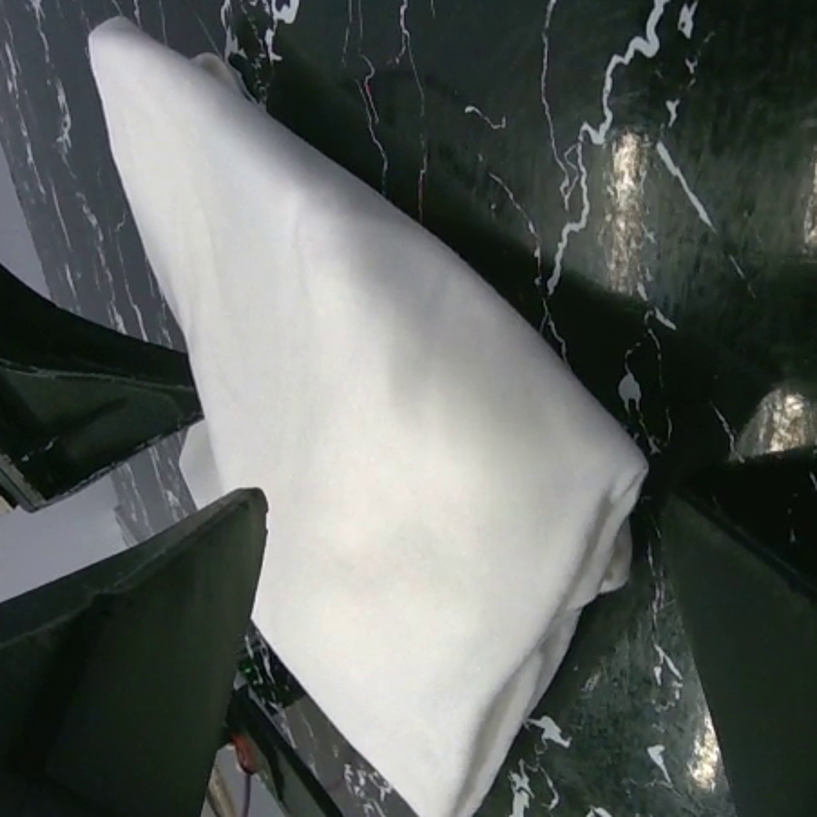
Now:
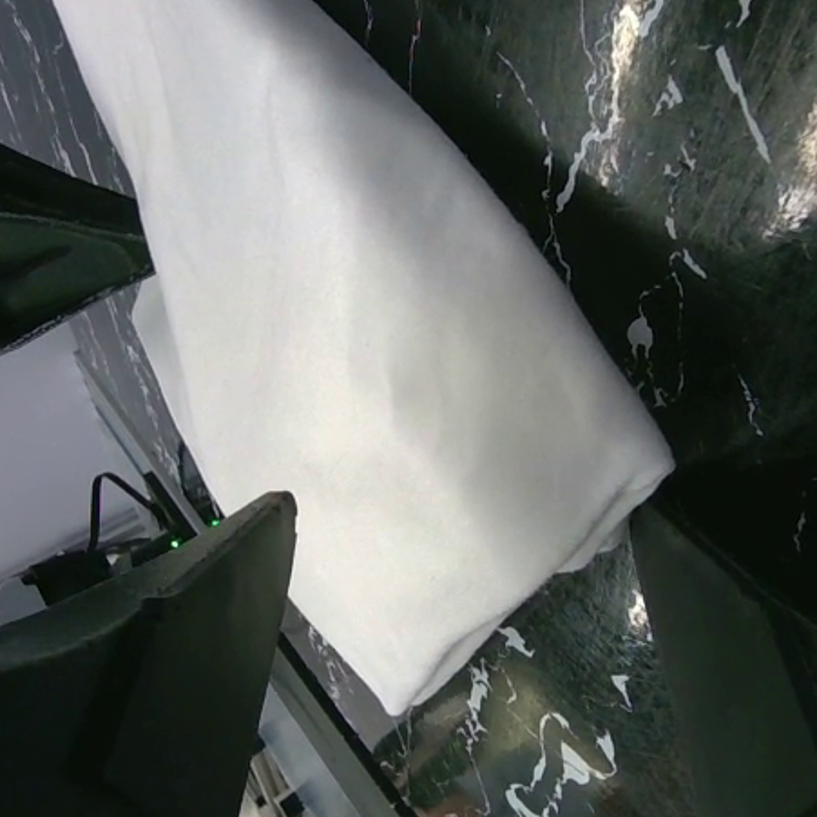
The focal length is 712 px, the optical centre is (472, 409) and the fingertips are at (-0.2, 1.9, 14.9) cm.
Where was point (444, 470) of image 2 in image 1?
[461, 523]
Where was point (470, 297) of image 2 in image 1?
[465, 357]
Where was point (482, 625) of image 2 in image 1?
[509, 680]
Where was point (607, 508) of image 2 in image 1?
[600, 521]
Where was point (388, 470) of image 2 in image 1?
[411, 541]
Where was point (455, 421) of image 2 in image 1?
[465, 471]
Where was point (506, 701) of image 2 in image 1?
[548, 807]
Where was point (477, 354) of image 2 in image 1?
[475, 403]
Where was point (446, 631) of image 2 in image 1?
[477, 695]
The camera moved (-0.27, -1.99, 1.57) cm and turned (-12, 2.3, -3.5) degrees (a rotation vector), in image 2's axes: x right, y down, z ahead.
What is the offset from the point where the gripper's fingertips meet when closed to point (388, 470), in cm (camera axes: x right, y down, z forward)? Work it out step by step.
In image 1: (411, 541)
Lens distortion: small
Without the rotation = (411, 541) rotated by (12, -2.3, 3.5) degrees = (380, 386)
Disparity in y = 386 - 470 = -84 px
Pixels from centre = 386 - 409 = -23 px
Depth = (focal length · move down - pixels from centre · move ahead) / disparity = (712 · (-1.99) - (-23) · 1.57) / (-84) = (-1416.88 - (-36.11)) / (-84) = -1380.77 / (-84) = 16.4 cm
Right of the camera = (x - centre x) · depth / focal length = (388 - 472) · 16.4 / 712 = -1.9 cm
Down from the camera = (y - centre y) · depth / focal length = (470 - 409) · 16.4 / 712 = 1.4 cm
Offset = (right, down, depth) - fingertips = (-1.9, 1.4, 16.4) - (-0.2, 1.9, 14.9) = (-1.7, -0.5, 1.5) cm
Is that point where the fingertips would close? maybe
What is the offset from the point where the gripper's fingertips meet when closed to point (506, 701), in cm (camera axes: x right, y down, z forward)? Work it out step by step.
In image 1: (548, 807)
Lens distortion: small
Without the rotation = (548, 807) rotated by (12, -2.3, 3.5) degrees = (496, 631)
Disparity in y = 631 - 701 = -70 px
Pixels from centre = 631 - 409 = 222 px
Depth = (focal length · move down - pixels from centre · move ahead) / disparity = (712 · (-1.99) - 222 · 1.57) / (-70) = (-1416.88 - 348.54) / (-70) = -1765.42 / (-70) = 25.2 cm
Right of the camera = (x - centre x) · depth / focal length = (506 - 472) · 25.2 / 712 = 1.2 cm
Down from the camera = (y - centre y) · depth / focal length = (701 - 409) · 25.2 / 712 = 10.3 cm
Offset = (right, down, depth) - fingertips = (1.2, 10.3, 25.2) - (-0.2, 1.9, 14.9) = (1.4, 8.4, 10.3) cm
Is that point where the fingertips would close? no
